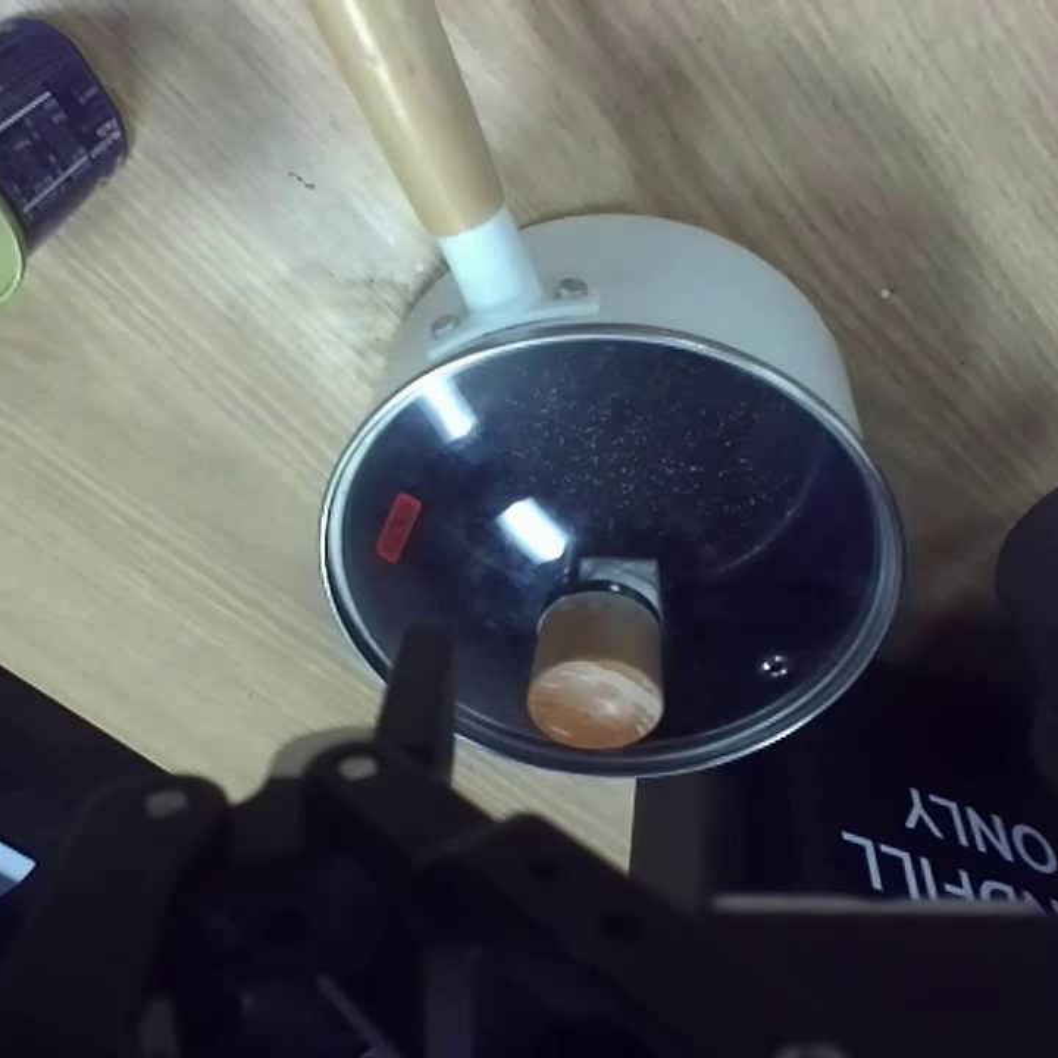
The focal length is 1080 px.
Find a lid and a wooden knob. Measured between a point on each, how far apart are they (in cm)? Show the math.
Lid: pixel (607, 457), depth ≈ 28.6 cm
Wooden knob: pixel (594, 692), depth ≈ 28.9 cm
Difference across the image ≈ 6.3 cm
Depth difference = 28.9 - 28.6 = 0.3 cm
Straight-line distance = sqrt(difference across the image^2 + depth difference^2) = sqrt(6.3^2 + 0.3^2) = 6.3 cm
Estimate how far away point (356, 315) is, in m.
0.361
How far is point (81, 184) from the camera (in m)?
0.296
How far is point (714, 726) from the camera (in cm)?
35.1
